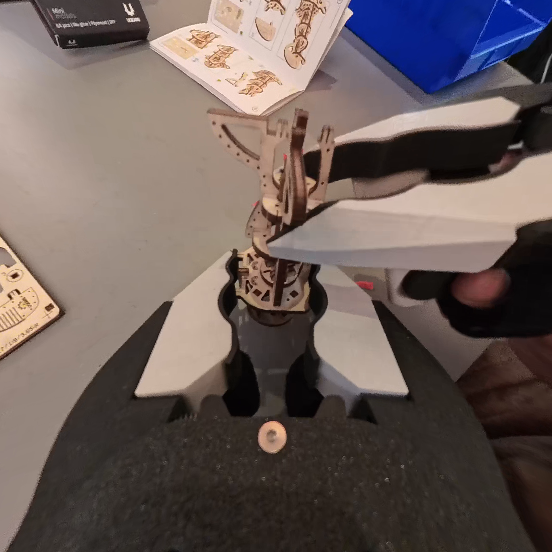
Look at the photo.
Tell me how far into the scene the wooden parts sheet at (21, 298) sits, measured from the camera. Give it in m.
0.151 meters
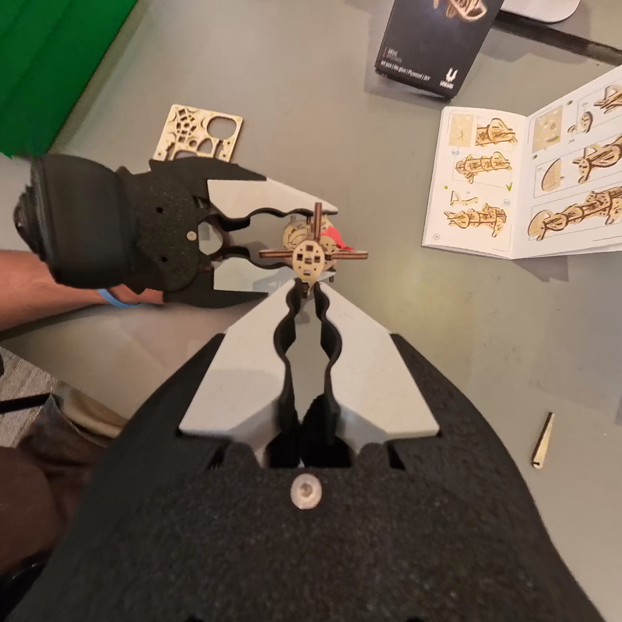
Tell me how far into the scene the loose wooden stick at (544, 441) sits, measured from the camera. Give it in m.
0.241 meters
